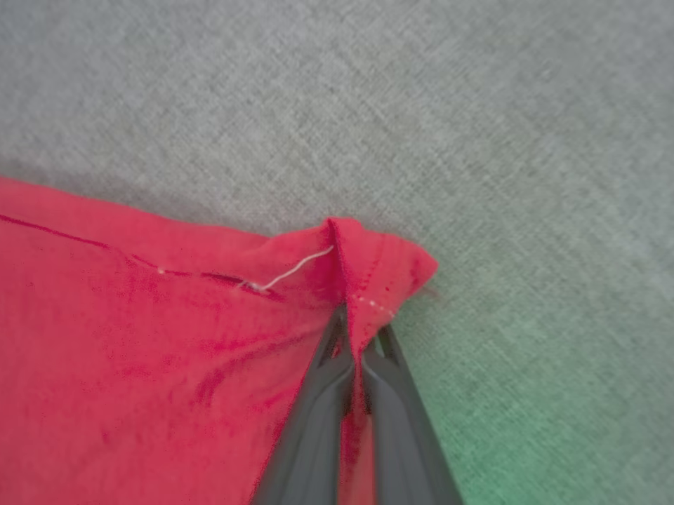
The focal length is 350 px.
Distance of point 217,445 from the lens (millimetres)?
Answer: Roughly 97mm.
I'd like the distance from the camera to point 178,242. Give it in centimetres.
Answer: 9.5cm or so.
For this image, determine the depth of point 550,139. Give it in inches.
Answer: 3.6in or so.
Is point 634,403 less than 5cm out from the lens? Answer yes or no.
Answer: no
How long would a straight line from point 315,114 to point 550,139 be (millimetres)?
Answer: Approximately 64mm.
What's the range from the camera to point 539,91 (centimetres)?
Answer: The camera is 9.1cm from point 539,91.
